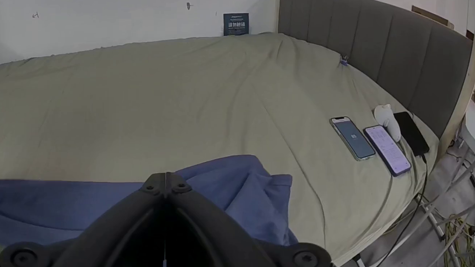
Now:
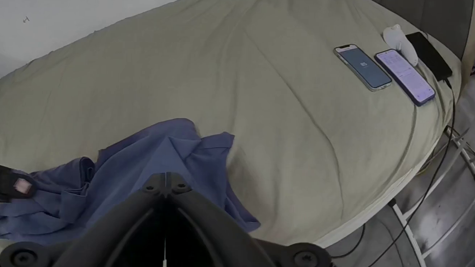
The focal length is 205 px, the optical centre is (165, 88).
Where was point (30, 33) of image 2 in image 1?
[36, 30]
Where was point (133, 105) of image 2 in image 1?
[143, 137]
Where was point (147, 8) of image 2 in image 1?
[156, 38]
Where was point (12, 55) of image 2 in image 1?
[11, 46]
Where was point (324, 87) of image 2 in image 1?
[319, 152]
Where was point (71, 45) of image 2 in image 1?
[76, 55]
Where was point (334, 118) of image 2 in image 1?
[325, 180]
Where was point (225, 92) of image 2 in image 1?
[234, 143]
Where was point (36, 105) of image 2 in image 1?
[33, 108]
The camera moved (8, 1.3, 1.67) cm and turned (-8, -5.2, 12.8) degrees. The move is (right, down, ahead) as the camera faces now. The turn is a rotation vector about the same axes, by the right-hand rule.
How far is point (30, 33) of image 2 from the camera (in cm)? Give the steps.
Same point in image 1: (36, 30)
Lens distortion: too large to triangulate
Depth ≈ 119.1 cm
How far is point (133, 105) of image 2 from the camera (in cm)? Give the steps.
Same point in image 1: (143, 137)
Lens distortion: small
Without the rotation = (143, 137) rotated by (8, 5.2, -12.8) degrees = (170, 109)
Parallax in x = 170 − 133 = 37 px
Pixels from centre = 170 − 165 = 5 px
Depth = (focal length × move right − pixels from centre × move ahead) ÷ parallax = (205 × 8 − 5 × 1.67) ÷ 37 = (1640 − 8.35) ÷ 37 = 1631.65 ÷ 37 = 44.1 cm
